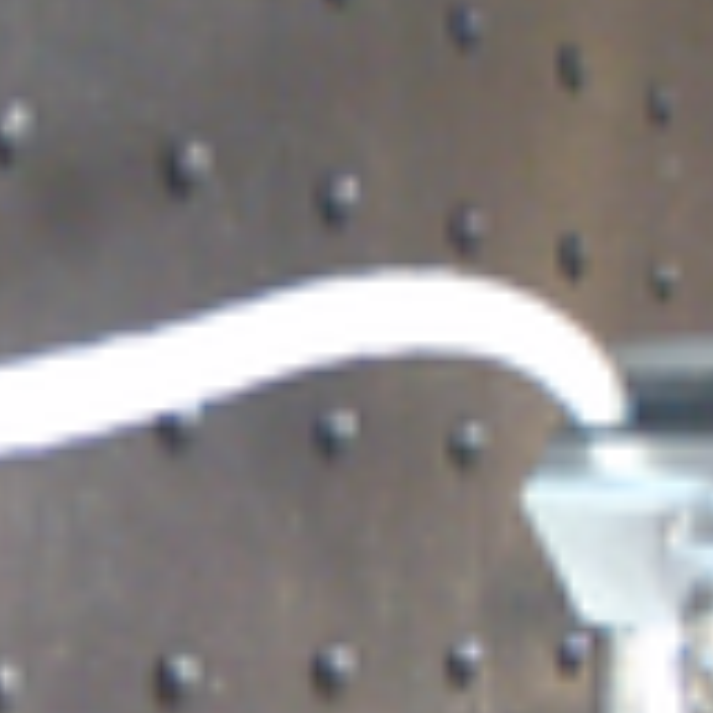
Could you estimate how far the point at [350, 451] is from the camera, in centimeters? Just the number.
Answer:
16.2
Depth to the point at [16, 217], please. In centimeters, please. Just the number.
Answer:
13.4
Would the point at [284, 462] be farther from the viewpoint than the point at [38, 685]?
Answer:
yes
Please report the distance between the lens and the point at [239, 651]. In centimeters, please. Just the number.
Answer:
14.9
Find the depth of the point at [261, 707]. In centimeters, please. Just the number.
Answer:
15.1
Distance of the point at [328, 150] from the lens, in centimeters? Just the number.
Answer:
16.3
